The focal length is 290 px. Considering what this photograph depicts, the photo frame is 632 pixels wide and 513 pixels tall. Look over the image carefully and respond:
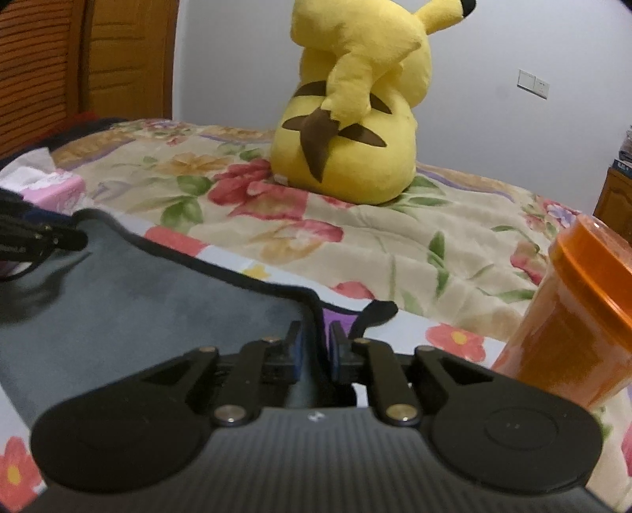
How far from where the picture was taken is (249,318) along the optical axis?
180 mm

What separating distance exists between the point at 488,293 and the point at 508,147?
1227 mm

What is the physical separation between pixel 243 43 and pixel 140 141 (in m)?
1.082

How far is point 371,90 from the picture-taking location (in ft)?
1.200

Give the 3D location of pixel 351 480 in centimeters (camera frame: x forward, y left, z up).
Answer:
(3.7, -0.5, -3.6)

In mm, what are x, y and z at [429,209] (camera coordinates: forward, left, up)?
(456, -183, 82)

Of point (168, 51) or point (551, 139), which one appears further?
point (168, 51)

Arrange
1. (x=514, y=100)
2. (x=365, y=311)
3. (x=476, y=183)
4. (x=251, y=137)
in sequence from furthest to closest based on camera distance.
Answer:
(x=514, y=100) → (x=251, y=137) → (x=476, y=183) → (x=365, y=311)

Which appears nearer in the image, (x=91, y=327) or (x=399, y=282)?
(x=91, y=327)

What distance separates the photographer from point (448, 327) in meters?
0.218

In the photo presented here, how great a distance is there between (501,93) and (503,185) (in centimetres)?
80.5

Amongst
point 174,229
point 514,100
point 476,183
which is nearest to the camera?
point 174,229

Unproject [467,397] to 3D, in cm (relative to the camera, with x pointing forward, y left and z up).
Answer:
(5.7, -3.5, -3.3)

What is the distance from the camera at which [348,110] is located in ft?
1.108

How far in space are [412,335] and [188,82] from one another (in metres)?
1.874

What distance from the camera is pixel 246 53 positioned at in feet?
4.078

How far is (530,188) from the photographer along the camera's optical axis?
115.5 cm

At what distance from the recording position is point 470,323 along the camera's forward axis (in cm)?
24.3

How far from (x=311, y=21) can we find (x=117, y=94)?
142.3cm

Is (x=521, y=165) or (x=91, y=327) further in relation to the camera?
(x=521, y=165)

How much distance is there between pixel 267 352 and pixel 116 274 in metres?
0.188

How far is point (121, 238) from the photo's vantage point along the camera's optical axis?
0.233 m

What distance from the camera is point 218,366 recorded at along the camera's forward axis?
83 mm
